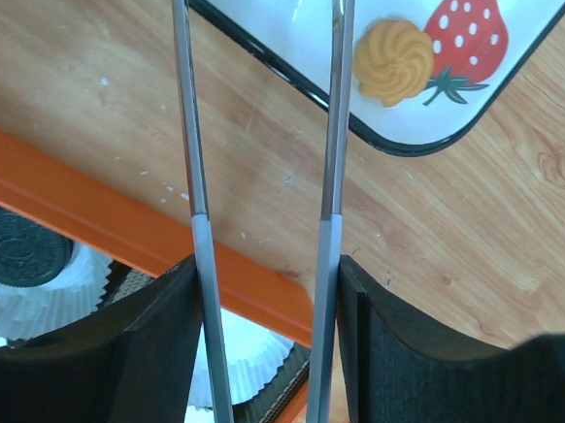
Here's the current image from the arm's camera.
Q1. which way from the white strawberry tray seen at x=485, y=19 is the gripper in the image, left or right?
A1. left

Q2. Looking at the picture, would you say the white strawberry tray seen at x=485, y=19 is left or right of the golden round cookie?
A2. right

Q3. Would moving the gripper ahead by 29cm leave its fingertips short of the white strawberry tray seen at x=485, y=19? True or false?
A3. False

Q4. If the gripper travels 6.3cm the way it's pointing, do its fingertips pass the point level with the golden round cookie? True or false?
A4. False

